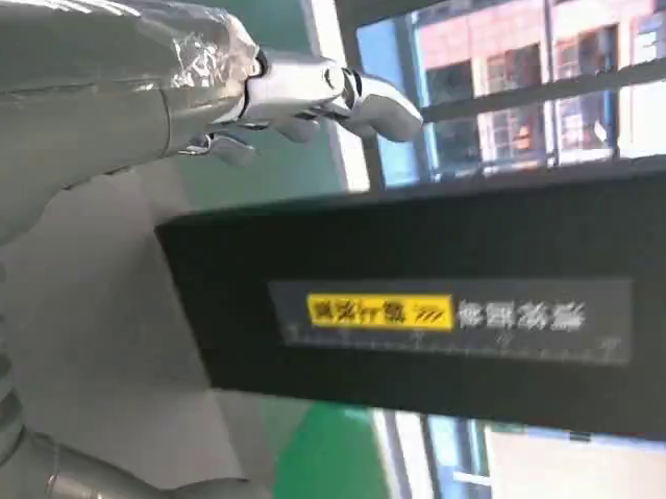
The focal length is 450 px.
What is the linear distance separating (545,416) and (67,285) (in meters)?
0.29

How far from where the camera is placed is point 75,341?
0.27m

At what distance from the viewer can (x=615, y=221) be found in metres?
0.21

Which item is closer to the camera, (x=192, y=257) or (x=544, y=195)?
(x=544, y=195)

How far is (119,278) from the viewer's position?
1.003 ft

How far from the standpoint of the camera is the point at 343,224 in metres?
0.27

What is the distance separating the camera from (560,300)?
0.23m

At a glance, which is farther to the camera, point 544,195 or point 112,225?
point 112,225

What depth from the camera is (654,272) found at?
207mm

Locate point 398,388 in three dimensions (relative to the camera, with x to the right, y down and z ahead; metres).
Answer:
(0.042, 0.090, 0.292)

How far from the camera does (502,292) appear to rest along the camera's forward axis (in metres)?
0.24

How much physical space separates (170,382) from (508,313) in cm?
25.3

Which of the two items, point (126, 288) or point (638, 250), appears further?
point (126, 288)

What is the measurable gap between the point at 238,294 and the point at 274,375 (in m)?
0.07

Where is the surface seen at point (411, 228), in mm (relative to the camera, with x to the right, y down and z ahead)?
(43, -11, 249)

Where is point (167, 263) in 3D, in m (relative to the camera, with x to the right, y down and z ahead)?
(-0.131, 0.011, 0.346)

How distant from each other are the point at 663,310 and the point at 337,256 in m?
0.16

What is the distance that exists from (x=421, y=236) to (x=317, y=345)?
0.364 ft

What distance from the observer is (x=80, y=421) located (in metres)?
0.27

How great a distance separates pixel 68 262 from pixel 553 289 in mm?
280

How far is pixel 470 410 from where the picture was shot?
277 mm
